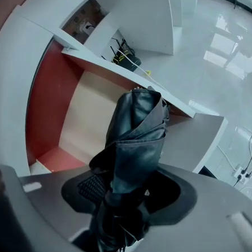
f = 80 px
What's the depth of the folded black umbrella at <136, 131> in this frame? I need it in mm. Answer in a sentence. The range from the camera to the folded black umbrella at <136, 131> is 74 millimetres.
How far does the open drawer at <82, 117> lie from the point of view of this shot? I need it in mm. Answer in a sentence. The range from the camera to the open drawer at <82, 117> is 242 millimetres.
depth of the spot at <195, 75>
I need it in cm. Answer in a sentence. In camera coordinates, the spot at <195, 75> has a depth of 48.1 centimetres.
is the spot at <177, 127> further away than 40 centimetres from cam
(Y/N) N
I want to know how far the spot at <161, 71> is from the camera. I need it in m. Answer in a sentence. In camera coordinates, the spot at <161, 71> has a depth of 0.603 metres.
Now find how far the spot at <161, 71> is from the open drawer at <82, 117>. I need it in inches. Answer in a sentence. The open drawer at <82, 117> and the spot at <161, 71> sit about 27.9 inches from each other.
